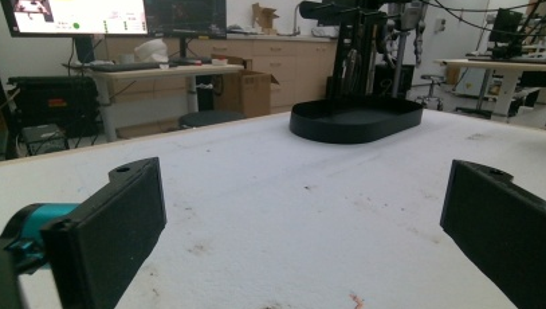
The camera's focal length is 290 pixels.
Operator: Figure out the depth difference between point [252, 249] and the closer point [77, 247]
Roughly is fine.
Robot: 15 centimeters.
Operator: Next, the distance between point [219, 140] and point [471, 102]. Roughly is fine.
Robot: 459 centimeters.
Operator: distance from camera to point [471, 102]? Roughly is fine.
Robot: 398 centimeters.
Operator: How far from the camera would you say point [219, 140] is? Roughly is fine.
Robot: 42 centimeters.
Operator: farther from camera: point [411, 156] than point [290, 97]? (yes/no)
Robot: No.
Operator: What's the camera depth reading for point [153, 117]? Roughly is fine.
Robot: 193 centimeters.
